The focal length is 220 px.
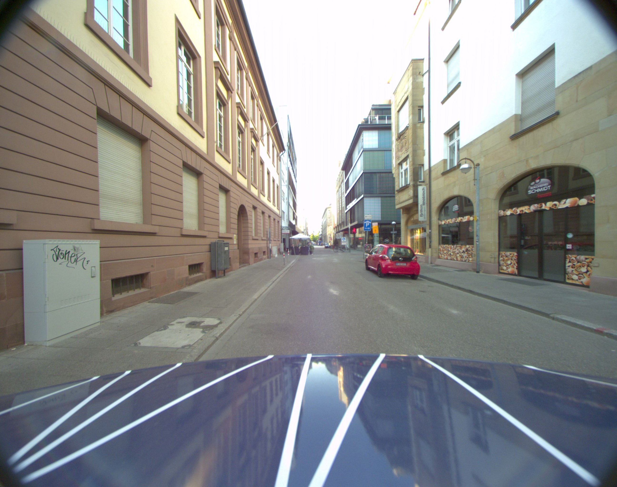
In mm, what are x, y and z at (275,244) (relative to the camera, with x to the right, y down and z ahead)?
(-3737, -170, 23509)

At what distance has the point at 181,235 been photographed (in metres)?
6.65

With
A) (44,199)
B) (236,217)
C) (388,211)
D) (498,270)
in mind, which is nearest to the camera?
(44,199)

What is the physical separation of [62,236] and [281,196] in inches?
1017

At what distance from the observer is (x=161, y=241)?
19.4 ft

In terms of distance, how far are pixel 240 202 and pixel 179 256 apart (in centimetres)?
629

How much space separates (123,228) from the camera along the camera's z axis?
4.98 m

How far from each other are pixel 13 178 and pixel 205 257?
5423 mm

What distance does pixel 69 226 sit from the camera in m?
3.68

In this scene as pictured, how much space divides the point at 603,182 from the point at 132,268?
37.5 ft

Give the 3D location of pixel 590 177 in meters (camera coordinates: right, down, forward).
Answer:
(7.20, -1.76, 5.56)

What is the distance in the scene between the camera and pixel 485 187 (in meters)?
9.00

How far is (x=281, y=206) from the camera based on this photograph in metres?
28.1

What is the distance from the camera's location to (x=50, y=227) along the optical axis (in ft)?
11.3

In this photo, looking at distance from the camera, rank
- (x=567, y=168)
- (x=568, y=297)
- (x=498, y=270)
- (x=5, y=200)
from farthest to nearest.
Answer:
1. (x=498, y=270)
2. (x=567, y=168)
3. (x=568, y=297)
4. (x=5, y=200)

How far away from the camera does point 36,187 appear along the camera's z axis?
10.6 ft

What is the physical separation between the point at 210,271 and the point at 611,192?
11.9m

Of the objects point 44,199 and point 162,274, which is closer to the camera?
point 44,199

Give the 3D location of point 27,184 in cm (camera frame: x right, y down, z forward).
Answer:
(-410, -89, 314)

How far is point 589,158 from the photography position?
557 cm

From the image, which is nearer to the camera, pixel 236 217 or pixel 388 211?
pixel 236 217

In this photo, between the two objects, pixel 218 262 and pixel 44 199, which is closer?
pixel 44 199

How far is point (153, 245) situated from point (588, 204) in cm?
1154
